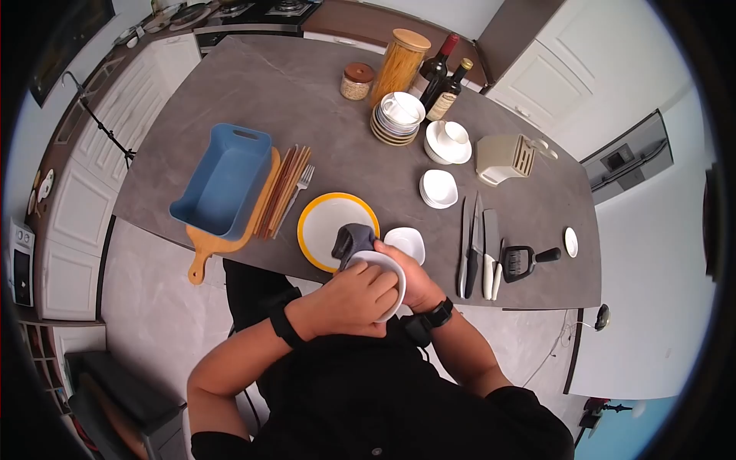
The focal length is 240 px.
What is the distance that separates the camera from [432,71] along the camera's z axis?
512 millimetres

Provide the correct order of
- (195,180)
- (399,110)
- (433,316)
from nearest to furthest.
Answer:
1. (433,316)
2. (195,180)
3. (399,110)

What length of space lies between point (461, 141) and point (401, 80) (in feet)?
0.77

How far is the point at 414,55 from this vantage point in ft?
1.51

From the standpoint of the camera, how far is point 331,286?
309 millimetres

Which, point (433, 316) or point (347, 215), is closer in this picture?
point (433, 316)

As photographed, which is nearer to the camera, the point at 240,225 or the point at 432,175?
the point at 240,225

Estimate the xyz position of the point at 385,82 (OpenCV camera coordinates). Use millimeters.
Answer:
(62, -382, 564)

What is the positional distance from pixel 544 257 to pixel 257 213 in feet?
2.40

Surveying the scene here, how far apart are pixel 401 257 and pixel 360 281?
0.07 metres

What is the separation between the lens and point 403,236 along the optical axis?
53.3 centimetres

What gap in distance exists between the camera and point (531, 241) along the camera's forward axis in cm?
66.0

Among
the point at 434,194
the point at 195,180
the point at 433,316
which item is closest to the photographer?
the point at 433,316

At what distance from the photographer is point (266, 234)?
498 millimetres

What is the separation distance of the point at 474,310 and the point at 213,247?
1581 millimetres

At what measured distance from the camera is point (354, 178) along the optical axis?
1.919ft

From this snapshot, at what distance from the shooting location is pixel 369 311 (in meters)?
0.30

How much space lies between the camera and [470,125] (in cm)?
78.8

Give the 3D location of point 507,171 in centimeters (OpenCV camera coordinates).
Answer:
(44.7, -15.6, 61.8)

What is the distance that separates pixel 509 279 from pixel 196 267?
2.736 ft

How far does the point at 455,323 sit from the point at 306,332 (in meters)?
0.25

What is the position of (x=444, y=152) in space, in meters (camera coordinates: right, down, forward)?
(0.212, -0.180, 0.572)
